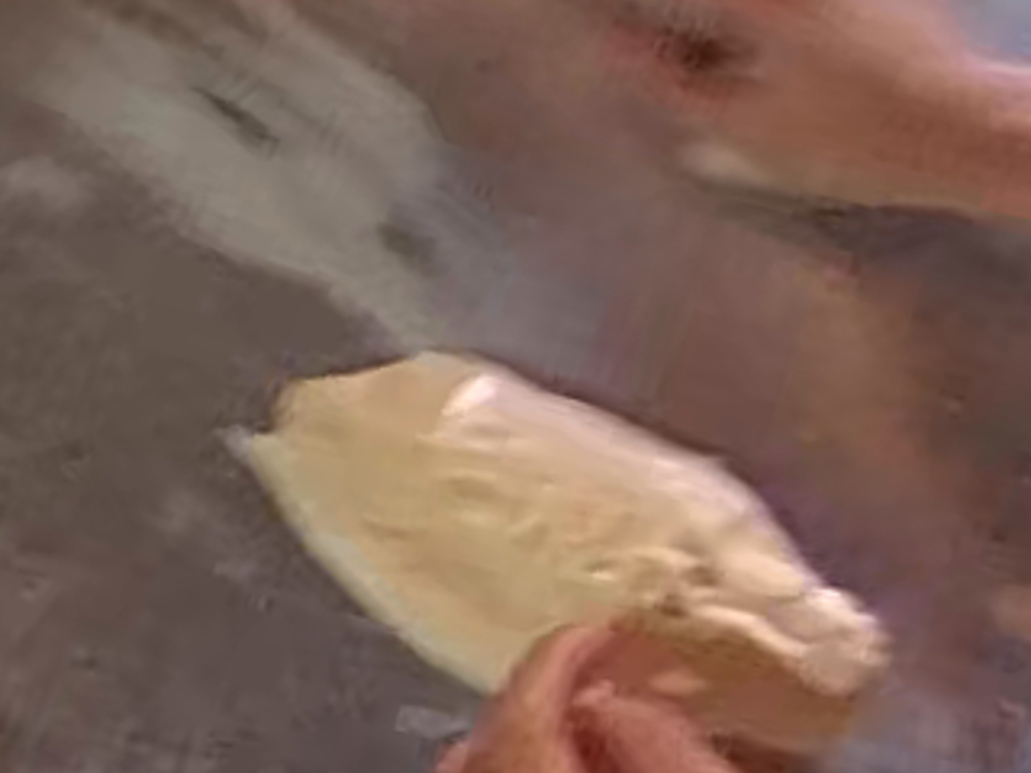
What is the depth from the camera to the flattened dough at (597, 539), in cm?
53.7
